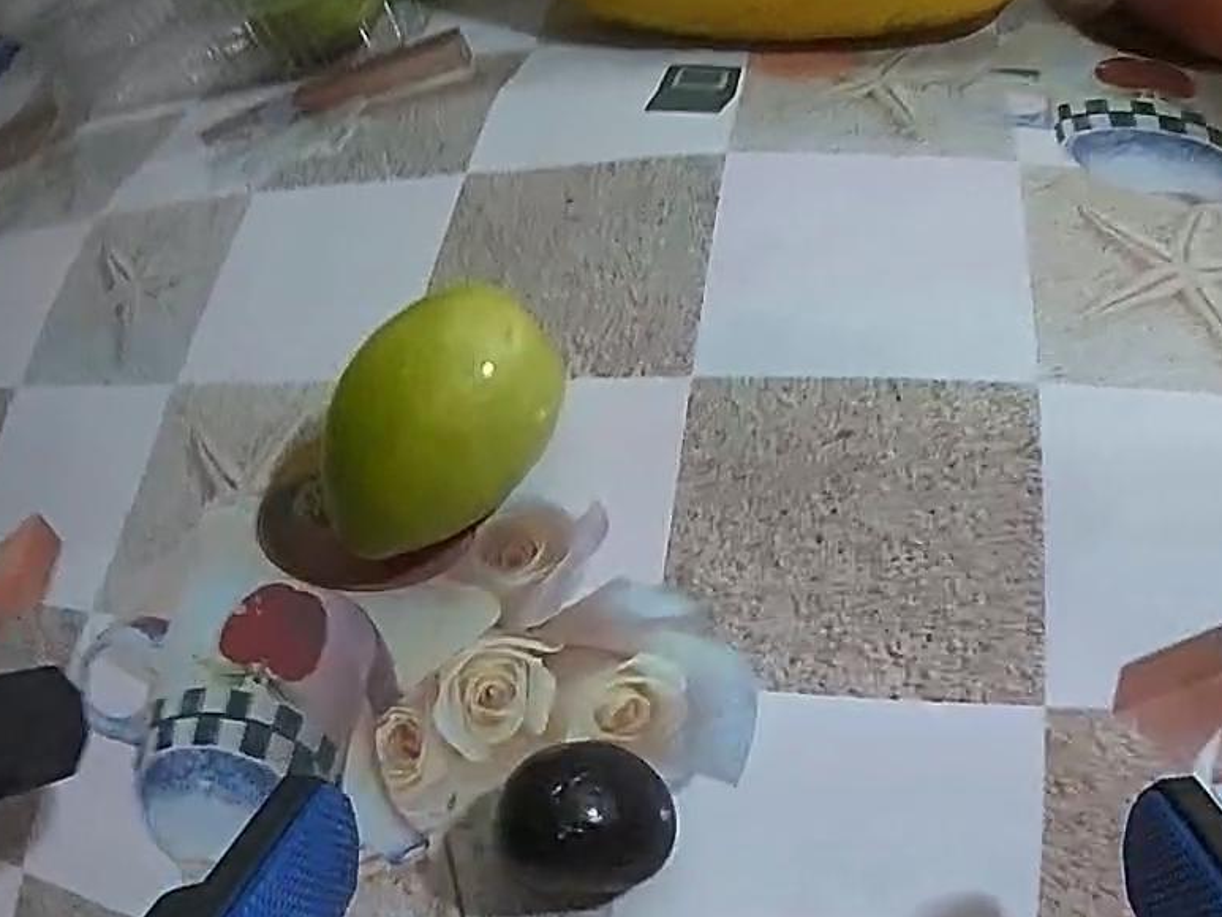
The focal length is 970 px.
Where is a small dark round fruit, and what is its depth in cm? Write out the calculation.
Position in the image: (584, 822)
Edge pixels: (495, 820), (674, 820)
Apparent size = 674 - 495 = 179 px
Physical size ≈ 2.6 cm
Depth = focal length * physical size / apparent size = 970 * 2.6 / 179 = 14.1 cm
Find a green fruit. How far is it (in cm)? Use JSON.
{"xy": [443, 408], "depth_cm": 15.7}
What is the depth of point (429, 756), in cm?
16.2
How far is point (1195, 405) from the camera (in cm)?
17.1
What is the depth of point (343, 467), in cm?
16.1
